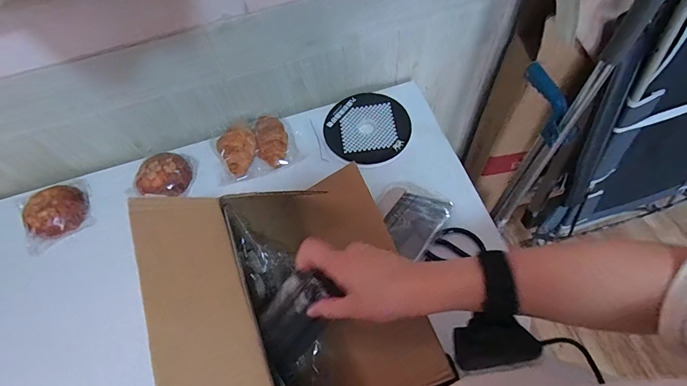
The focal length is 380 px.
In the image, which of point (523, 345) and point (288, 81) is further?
point (288, 81)

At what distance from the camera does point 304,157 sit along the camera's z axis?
0.758 metres

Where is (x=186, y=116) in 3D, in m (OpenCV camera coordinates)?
(-0.317, -0.154, 0.759)

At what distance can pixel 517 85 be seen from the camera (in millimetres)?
873

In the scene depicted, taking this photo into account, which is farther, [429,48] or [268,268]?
[429,48]

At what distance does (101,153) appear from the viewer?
30.95 inches

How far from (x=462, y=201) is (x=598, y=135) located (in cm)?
35.2

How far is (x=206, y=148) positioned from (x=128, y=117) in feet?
0.506

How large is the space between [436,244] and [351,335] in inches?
12.02

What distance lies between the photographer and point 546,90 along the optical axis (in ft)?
2.245

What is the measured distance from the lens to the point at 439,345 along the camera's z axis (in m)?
0.366

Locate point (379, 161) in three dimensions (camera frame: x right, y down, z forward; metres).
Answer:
(0.072, -0.063, 0.754)

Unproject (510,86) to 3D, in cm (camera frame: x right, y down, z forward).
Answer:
(39.7, -25.4, 89.4)

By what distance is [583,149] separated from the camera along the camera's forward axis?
0.855m

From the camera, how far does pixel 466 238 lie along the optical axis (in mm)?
662

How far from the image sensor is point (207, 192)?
0.736 m

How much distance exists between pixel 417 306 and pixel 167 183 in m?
0.573

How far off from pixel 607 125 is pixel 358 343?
0.716 metres

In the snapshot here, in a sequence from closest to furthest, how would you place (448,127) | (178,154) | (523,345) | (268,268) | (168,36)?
1. (523,345)
2. (268,268)
3. (168,36)
4. (178,154)
5. (448,127)

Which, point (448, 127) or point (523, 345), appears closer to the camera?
point (523, 345)

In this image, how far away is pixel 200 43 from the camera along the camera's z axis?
0.626 m

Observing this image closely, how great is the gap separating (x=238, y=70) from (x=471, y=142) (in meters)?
0.704

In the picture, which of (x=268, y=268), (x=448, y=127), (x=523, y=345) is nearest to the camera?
(x=523, y=345)
